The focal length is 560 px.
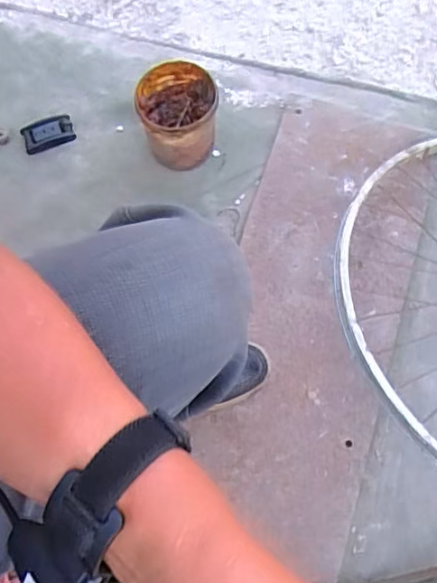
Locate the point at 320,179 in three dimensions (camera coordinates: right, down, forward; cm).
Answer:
(16.4, -18.0, 90.3)

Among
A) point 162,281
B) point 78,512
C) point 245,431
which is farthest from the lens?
point 245,431

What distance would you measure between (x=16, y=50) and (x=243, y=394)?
765 millimetres

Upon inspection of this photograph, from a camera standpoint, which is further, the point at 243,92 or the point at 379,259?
the point at 243,92

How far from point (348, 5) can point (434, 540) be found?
2.894 feet

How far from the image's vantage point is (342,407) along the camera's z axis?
2.635 feet

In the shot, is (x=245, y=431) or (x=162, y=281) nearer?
(x=162, y=281)

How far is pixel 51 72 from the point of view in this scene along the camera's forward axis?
3.327ft

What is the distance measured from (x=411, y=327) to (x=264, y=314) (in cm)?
20.9

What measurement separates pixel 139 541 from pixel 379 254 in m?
0.693

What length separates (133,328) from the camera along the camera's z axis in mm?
330

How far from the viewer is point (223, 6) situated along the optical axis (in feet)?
3.462

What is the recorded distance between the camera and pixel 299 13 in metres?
1.013

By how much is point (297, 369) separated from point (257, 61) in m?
0.558

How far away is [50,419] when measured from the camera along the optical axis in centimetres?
25.5

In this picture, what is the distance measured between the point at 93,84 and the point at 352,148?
474mm

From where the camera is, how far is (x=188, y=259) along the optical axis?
0.344 metres

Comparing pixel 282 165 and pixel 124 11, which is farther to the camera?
pixel 124 11

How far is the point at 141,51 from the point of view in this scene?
1.030 m

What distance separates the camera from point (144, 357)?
336 millimetres

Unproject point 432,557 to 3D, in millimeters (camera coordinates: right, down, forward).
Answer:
(284, 354, 771)

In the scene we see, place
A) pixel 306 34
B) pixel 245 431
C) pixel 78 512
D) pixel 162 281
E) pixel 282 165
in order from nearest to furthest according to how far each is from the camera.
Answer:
pixel 78 512 → pixel 162 281 → pixel 245 431 → pixel 282 165 → pixel 306 34

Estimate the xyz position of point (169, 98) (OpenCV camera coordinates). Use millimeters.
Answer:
(-78, -306, 874)
